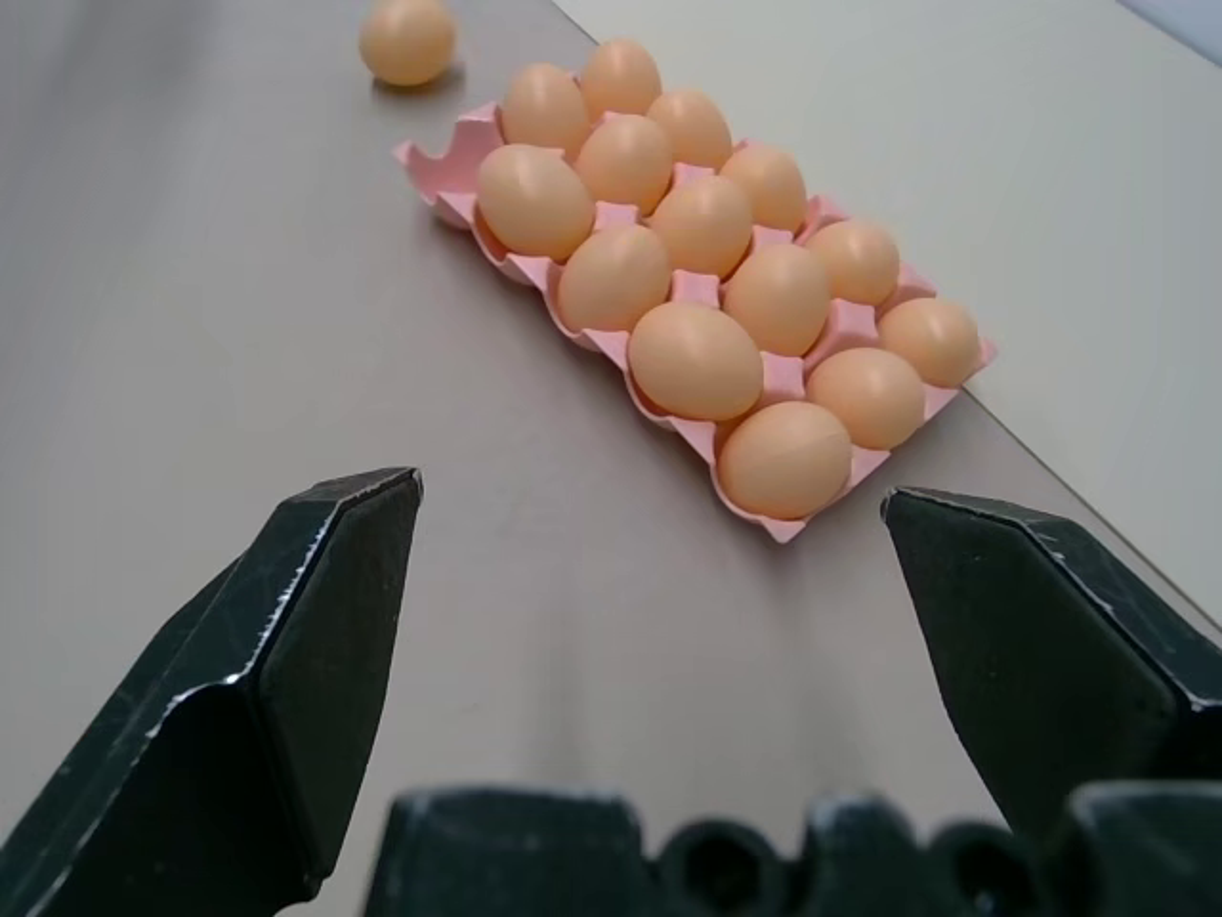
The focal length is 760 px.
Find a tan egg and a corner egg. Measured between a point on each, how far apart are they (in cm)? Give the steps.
Tan egg: at (930, 333), depth ~ 28.5 cm
Corner egg: at (617, 276), depth ~ 27.3 cm
Offset in the image plane ~ 12.0 cm
Depth offset = 28.5 - 27.3 = 1.2 cm
Distance = sqrt(offset in the image plane**2 + depth offset**2) = sqrt(12.0**2 + 1.2**2) = 12.1 cm
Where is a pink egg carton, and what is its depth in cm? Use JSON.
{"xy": [443, 180], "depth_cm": 33.2}
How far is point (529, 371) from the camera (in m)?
0.302
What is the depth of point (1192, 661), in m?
0.059
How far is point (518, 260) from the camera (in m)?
0.286
